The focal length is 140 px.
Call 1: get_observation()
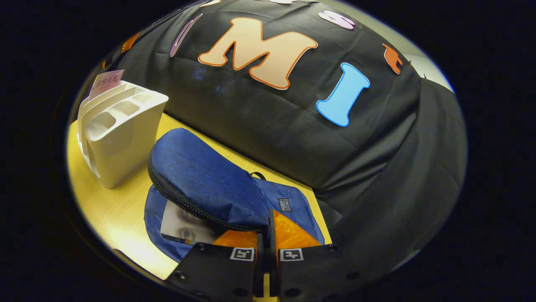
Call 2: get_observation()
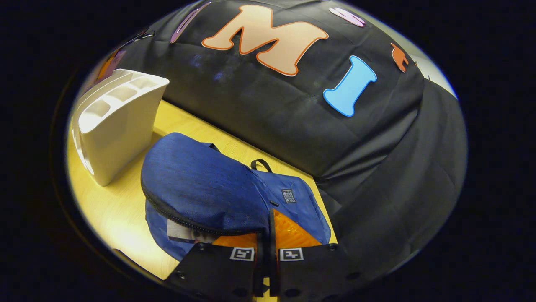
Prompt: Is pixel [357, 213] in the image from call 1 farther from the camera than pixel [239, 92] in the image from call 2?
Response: Yes

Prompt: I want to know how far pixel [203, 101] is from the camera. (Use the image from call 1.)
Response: 18.1 inches

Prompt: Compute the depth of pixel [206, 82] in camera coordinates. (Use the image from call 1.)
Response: 16.3 inches

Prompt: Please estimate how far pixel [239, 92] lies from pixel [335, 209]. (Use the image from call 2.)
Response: 34.9 inches

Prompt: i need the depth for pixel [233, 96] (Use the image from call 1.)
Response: 17.5 inches

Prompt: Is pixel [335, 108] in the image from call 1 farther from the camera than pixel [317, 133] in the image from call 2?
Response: No

